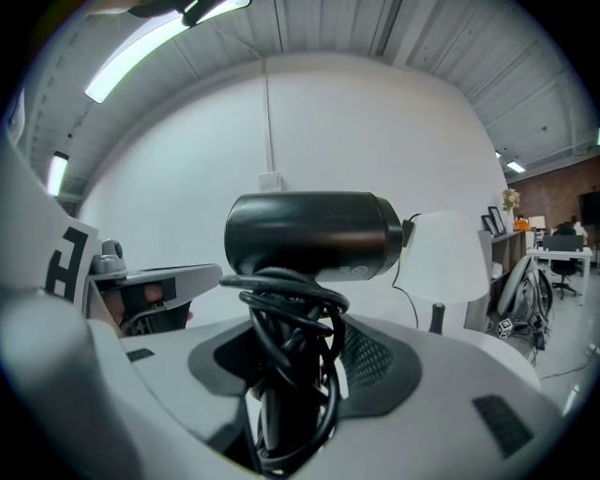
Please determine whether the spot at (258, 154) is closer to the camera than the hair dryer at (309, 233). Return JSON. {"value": false}
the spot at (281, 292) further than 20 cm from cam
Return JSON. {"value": false}
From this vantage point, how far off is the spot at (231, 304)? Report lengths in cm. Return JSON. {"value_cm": 54.8}
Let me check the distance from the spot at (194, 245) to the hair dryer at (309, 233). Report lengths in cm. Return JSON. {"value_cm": 68.9}
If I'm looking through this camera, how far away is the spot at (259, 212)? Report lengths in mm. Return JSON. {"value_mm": 96}
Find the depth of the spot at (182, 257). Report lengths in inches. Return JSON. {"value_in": 22.4}
